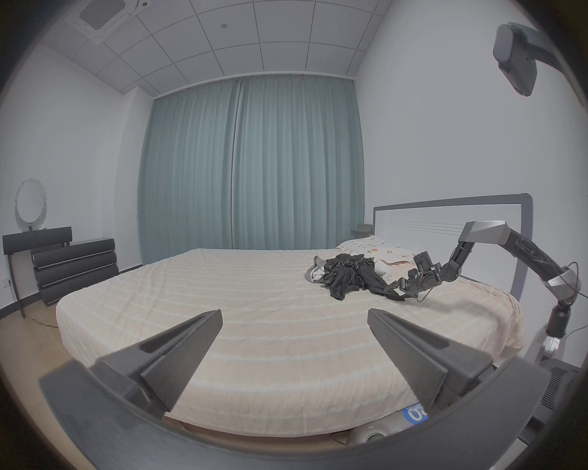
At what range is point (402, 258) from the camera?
3.329 ft

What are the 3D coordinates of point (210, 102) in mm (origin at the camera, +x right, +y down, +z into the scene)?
(-1223, -1960, 1741)

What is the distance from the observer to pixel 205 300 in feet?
1.845

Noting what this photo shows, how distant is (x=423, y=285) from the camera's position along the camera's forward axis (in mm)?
439

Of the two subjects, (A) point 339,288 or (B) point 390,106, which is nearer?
(A) point 339,288

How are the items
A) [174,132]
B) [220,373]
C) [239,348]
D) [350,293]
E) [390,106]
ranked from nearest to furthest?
[220,373], [239,348], [350,293], [390,106], [174,132]

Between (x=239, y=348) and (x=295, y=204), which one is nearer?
(x=239, y=348)

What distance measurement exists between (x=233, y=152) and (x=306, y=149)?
3.072 feet

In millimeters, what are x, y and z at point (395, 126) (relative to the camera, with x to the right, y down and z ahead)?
(960, -1017, 1151)

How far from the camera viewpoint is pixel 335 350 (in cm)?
33.8

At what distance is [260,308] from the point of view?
54.0 cm

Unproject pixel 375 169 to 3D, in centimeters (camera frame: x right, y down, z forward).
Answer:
(95.1, -75.2, 162.7)

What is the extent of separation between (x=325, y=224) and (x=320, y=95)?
1872 millimetres

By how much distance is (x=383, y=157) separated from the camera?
1.436 m

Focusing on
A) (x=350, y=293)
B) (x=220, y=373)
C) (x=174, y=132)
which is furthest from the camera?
(x=174, y=132)

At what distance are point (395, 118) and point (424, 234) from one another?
110.7cm

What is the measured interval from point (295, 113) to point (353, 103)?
0.897 m

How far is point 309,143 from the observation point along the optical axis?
1870 mm

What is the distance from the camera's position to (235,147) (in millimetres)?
1829

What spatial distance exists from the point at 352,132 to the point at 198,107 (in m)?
2.285

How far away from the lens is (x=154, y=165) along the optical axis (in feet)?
5.938

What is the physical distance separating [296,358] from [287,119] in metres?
2.368

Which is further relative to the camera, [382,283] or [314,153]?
[314,153]
